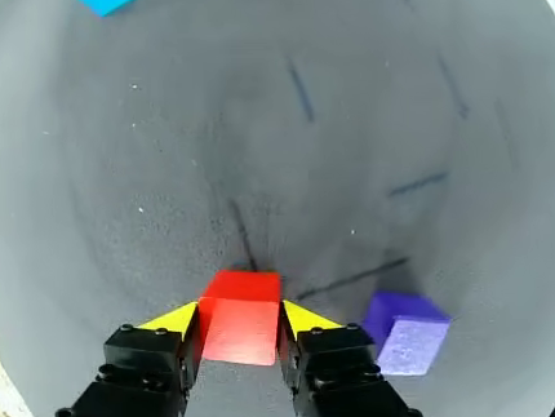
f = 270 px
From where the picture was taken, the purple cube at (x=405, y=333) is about 0.095 meters away.
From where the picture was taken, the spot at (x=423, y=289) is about 0.124 meters away.
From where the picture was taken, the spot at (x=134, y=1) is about 0.117 meters away.
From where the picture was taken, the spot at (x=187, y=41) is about 0.119 meters away.
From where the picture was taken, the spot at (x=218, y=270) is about 0.127 meters away.
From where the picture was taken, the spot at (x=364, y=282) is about 0.125 meters away.
